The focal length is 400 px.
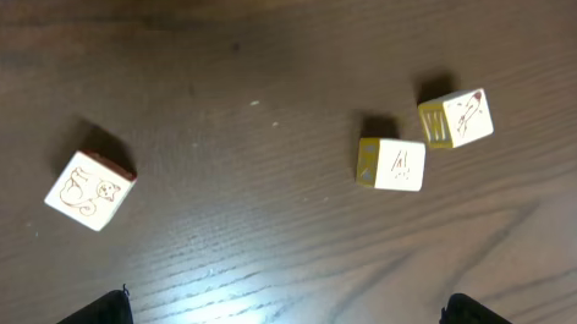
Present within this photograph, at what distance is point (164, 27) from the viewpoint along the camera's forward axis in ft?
0.754

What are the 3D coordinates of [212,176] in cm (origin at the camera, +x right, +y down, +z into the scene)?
(-4.6, 0.9, 24.0)

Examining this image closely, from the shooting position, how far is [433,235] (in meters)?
0.277

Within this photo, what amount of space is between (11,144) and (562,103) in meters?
0.368

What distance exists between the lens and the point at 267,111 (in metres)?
0.246

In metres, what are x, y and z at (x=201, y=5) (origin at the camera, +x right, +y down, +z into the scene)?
(-0.051, -0.091, 0.234)

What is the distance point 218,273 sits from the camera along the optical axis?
0.243m

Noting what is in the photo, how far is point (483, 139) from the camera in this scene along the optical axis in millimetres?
283

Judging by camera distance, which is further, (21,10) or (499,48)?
(499,48)

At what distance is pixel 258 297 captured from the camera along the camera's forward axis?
25.0cm

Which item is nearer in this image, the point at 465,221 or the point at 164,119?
the point at 164,119

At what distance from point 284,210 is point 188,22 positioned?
0.126 metres

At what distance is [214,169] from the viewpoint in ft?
0.788

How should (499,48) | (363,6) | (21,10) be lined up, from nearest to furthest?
(21,10) < (363,6) < (499,48)

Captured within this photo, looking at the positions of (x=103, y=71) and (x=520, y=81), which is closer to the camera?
(x=103, y=71)

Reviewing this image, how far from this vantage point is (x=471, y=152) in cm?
28.1

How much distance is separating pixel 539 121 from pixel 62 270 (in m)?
0.336

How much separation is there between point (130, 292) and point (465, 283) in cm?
22.9

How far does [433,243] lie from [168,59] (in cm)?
21.3

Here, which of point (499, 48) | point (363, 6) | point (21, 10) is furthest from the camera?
point (499, 48)

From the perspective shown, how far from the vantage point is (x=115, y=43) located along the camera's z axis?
0.736 feet

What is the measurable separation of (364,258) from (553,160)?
16.6cm

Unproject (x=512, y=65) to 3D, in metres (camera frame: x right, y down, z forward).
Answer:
(0.161, -0.069, 0.286)
